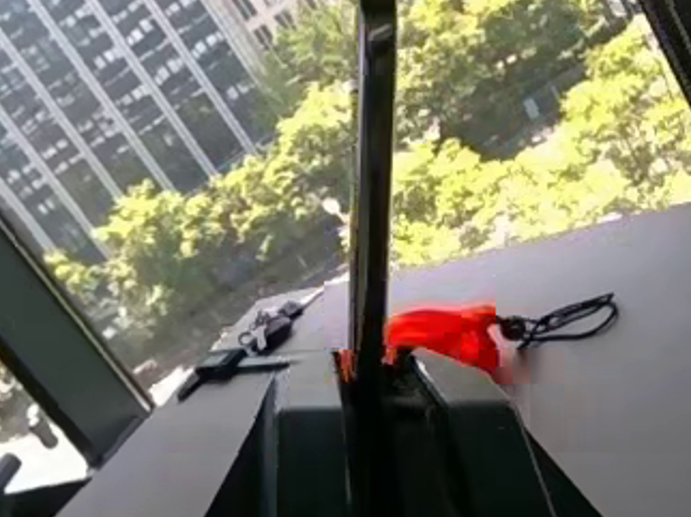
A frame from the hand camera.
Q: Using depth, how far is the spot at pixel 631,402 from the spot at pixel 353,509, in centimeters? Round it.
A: Approximately 41 centimeters
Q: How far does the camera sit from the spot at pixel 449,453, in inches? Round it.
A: Approximately 3 inches
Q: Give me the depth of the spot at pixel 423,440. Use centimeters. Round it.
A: Approximately 8 centimeters
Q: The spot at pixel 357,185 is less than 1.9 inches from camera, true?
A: No
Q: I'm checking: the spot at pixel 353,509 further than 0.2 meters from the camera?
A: No
